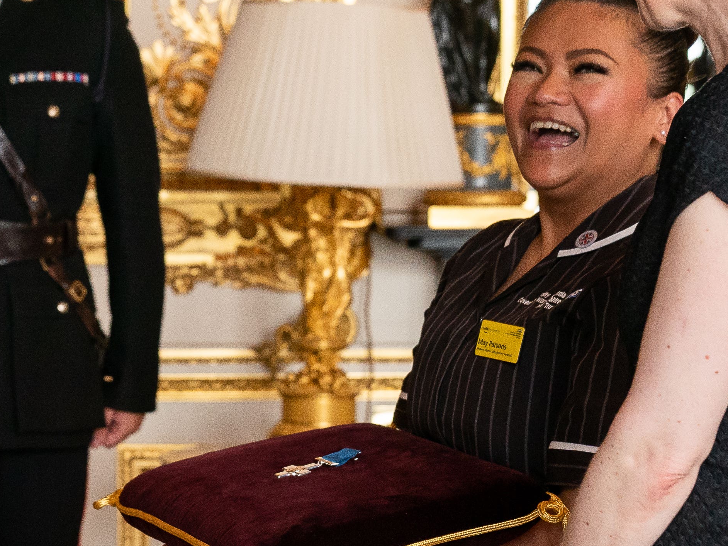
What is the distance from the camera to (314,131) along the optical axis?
297 cm

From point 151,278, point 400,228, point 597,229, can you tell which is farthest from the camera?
point 400,228

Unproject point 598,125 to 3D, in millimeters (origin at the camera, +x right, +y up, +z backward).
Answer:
(253, 161, -1810)

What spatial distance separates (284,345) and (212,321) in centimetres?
19

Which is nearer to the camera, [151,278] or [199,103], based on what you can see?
[151,278]

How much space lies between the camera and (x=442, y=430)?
1.83 meters

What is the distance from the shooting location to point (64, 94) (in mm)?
2836

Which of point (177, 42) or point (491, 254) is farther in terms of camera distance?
point (177, 42)

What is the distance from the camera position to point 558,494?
5.41ft

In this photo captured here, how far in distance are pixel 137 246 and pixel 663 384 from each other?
1715 millimetres

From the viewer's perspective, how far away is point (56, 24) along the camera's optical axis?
2.85m

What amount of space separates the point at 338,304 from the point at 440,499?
1737 mm

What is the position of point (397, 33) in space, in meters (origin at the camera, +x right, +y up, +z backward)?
(0.06, 0.45, -3.05)

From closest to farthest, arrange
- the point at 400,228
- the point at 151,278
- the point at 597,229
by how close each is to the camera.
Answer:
the point at 597,229 → the point at 151,278 → the point at 400,228

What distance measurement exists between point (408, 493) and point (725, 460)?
1.10ft

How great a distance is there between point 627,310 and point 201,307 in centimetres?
232

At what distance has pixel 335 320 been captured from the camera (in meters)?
3.31

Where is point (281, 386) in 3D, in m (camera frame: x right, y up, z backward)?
(-0.17, -0.23, -3.25)

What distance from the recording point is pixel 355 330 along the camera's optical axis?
373cm

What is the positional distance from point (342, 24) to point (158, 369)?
0.79m

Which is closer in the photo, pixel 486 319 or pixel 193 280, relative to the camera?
pixel 486 319

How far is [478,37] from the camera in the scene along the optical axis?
11.8 ft

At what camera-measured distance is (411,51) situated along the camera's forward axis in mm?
3067
